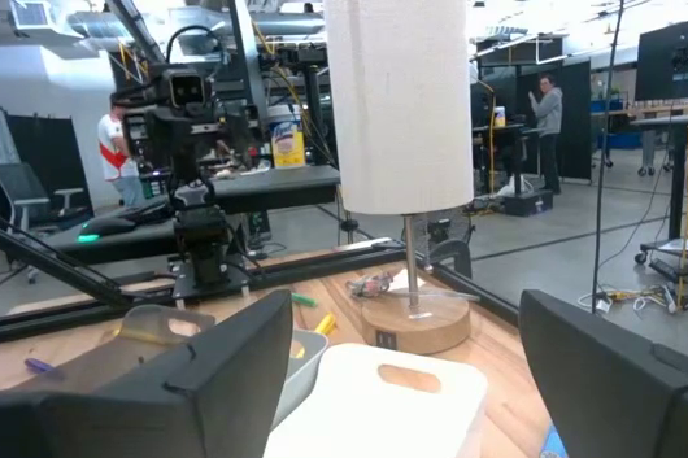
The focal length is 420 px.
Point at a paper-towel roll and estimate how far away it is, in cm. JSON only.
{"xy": [400, 79], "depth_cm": 39.5}
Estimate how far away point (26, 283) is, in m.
3.745
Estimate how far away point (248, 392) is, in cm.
7.5
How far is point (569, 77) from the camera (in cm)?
451.0
